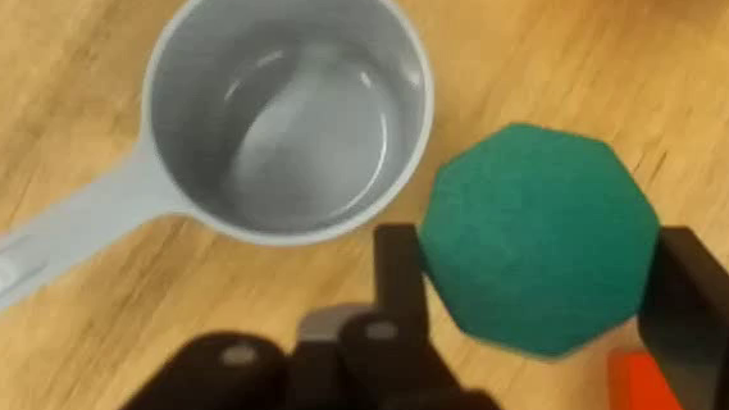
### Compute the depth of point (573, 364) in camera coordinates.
About 32.3 centimetres.

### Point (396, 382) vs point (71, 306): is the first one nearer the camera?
Yes.

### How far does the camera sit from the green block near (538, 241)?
About 16.0 centimetres.

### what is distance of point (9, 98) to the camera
About 34.1 centimetres.

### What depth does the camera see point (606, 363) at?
About 32.2 centimetres.

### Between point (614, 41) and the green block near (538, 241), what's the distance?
About 19.9 centimetres.

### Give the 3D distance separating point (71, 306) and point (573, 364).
About 17.5 centimetres.

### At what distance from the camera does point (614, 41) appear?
About 33.8 centimetres.

